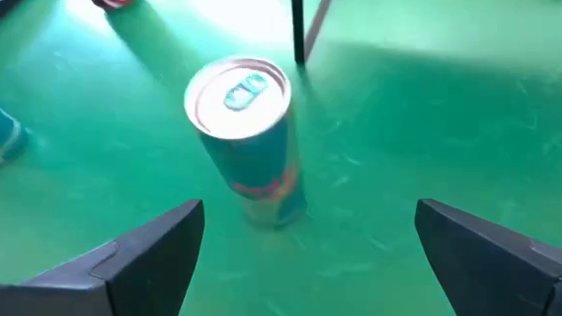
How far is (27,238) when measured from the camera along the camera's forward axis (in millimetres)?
279

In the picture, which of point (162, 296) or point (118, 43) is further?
point (118, 43)

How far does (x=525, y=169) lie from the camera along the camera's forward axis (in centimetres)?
25.9

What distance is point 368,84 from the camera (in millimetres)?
326

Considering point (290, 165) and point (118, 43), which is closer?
point (290, 165)

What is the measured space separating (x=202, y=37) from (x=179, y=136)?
0.146 metres

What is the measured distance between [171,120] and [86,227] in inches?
4.87

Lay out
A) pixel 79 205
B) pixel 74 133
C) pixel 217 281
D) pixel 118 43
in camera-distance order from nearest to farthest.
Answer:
pixel 217 281, pixel 79 205, pixel 74 133, pixel 118 43

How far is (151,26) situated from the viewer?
1.355 feet

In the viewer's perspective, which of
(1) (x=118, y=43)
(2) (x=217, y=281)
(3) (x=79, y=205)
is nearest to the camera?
(2) (x=217, y=281)

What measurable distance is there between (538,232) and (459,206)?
5.7 cm

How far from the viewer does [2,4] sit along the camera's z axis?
45.7cm

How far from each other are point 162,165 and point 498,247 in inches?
11.07

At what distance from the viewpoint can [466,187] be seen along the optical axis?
25.7cm

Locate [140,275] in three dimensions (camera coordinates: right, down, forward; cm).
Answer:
(-3.0, 2.5, 6.9)

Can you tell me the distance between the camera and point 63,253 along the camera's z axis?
0.267 metres

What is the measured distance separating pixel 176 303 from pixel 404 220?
20.6 centimetres

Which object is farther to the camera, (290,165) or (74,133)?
(74,133)

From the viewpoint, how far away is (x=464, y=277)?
0.082 m

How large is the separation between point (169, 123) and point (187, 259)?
0.846ft

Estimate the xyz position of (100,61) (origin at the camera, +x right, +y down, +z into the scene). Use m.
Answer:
(-0.216, -0.115, 0.389)

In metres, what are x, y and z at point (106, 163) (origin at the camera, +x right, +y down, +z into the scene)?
(-0.167, 0.005, 0.310)

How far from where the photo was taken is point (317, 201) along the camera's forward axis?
0.870 feet
